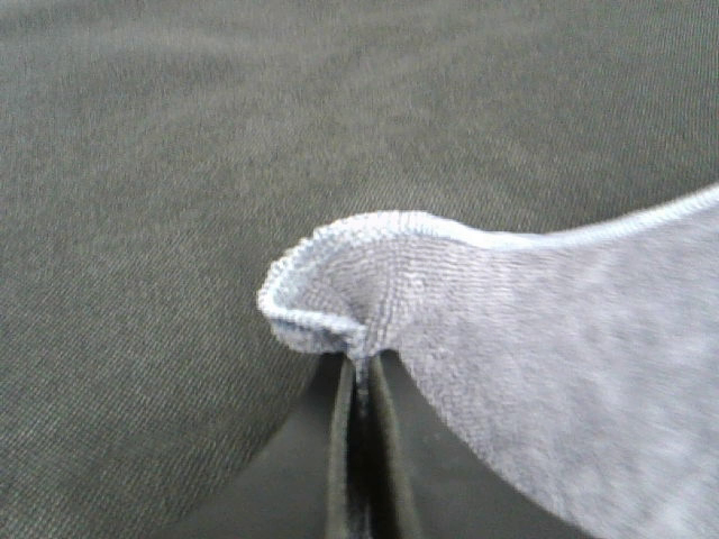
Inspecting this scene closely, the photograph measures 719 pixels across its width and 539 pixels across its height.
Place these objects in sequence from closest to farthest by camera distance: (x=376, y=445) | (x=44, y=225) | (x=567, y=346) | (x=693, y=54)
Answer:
1. (x=376, y=445)
2. (x=567, y=346)
3. (x=44, y=225)
4. (x=693, y=54)

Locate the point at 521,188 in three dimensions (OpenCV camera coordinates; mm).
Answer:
(77, -27, 259)

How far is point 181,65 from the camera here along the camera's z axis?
324 mm

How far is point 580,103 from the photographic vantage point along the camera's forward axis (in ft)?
0.969

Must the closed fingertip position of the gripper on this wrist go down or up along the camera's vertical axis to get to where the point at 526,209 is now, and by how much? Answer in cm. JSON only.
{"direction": "up", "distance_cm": 4.8}

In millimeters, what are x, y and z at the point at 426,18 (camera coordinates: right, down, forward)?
(43, -142, 349)

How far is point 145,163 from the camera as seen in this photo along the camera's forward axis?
0.914ft

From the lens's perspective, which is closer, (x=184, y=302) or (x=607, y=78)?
(x=184, y=302)

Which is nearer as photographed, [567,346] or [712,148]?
[567,346]

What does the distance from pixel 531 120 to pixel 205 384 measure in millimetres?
206

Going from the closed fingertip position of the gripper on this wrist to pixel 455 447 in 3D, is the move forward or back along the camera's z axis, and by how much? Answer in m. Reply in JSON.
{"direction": "back", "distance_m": 0.040}

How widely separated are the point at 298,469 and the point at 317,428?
0.45 inches

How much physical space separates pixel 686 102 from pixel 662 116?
1.8cm

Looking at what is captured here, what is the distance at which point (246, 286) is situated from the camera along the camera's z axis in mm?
228

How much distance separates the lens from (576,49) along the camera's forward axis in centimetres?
32.6

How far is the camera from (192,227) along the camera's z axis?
9.84 inches

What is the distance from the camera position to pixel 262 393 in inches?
7.75

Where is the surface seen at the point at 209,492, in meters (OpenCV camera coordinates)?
(-0.047, 0.078, 0.177)

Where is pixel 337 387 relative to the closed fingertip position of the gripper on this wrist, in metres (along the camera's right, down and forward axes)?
(-0.003, -0.007, -0.023)

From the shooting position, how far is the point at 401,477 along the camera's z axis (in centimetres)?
7.2

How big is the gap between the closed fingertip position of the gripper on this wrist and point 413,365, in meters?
0.057

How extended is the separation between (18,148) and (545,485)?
0.287m

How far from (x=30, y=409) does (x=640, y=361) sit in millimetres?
215

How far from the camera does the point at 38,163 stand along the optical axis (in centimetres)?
28.0

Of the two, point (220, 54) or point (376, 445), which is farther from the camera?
point (220, 54)

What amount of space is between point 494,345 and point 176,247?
0.140 metres

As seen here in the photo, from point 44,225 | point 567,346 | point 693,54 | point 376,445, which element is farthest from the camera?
point 693,54
